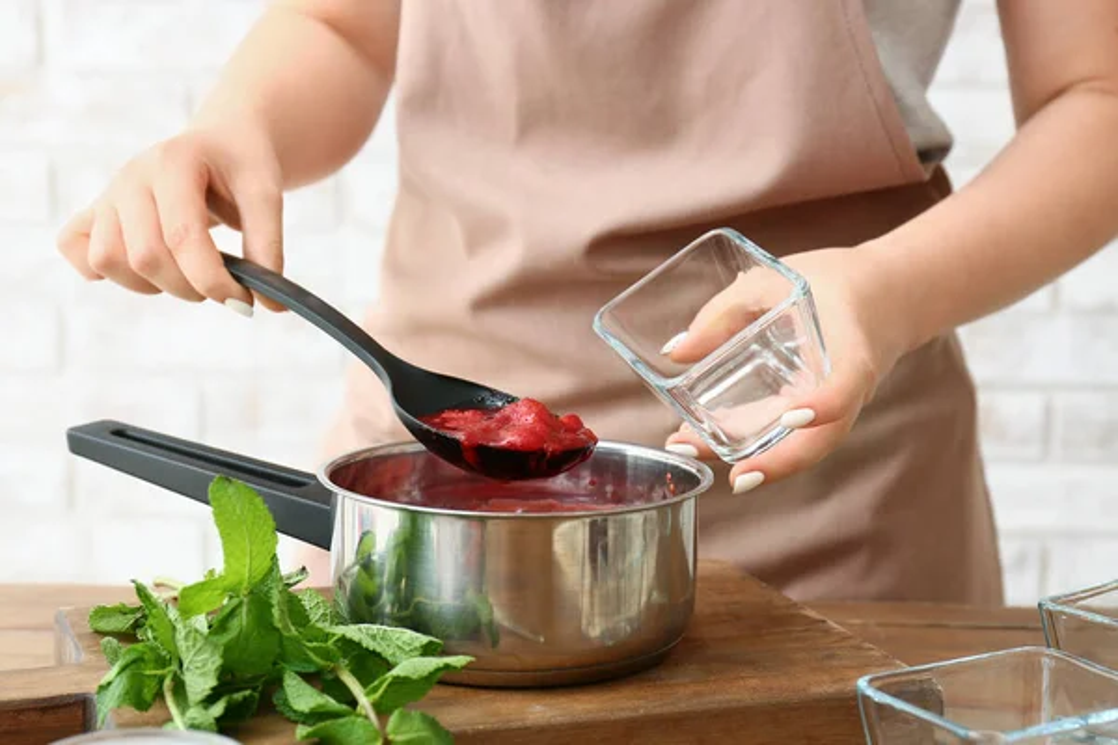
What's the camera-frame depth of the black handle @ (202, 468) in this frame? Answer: It's roughly 99.9 cm from the lens.
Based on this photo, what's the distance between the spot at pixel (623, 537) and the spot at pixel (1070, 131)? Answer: 35.4 cm or so.
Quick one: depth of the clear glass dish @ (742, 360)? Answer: That's 96.7 cm.
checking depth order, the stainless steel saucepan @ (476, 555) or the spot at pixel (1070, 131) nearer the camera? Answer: The stainless steel saucepan @ (476, 555), by the look of it.
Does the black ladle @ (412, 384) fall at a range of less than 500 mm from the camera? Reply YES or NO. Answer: NO
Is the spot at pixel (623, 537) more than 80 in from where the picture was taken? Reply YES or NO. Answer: NO
